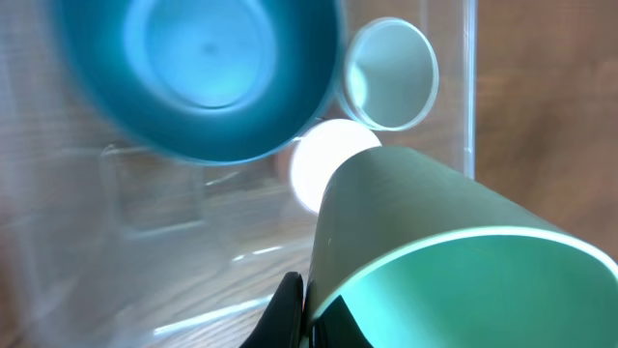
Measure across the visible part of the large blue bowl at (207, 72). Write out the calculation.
Real span ≈ 14.8 cm
Edge pixels: (82, 82), (332, 82)
Apparent span = 332 − 82 = 250 px
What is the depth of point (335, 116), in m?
0.318
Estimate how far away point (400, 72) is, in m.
0.254
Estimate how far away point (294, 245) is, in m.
0.331
